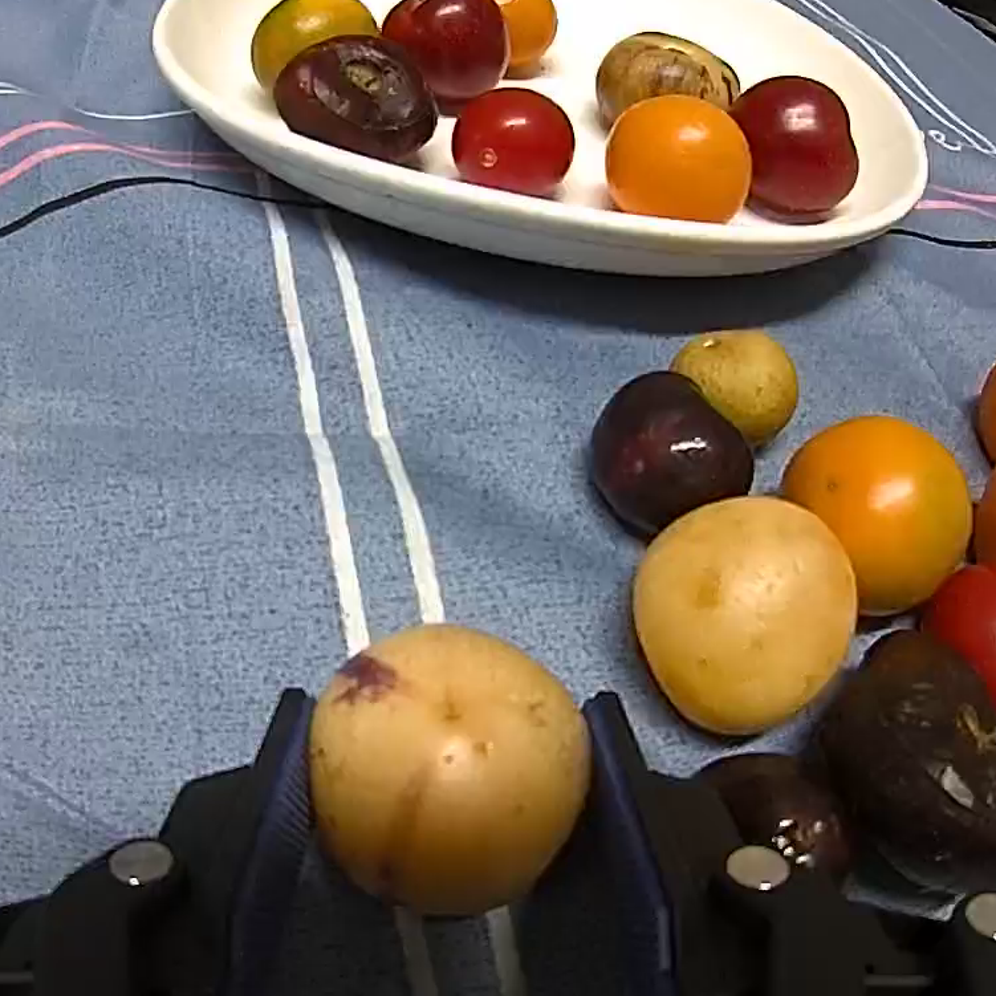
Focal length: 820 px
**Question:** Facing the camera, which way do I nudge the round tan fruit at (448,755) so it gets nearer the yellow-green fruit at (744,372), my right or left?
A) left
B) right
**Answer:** A

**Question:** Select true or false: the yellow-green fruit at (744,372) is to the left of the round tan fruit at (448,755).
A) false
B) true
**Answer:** A

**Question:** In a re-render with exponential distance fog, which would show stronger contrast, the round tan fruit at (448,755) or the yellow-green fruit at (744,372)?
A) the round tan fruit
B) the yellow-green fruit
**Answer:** A

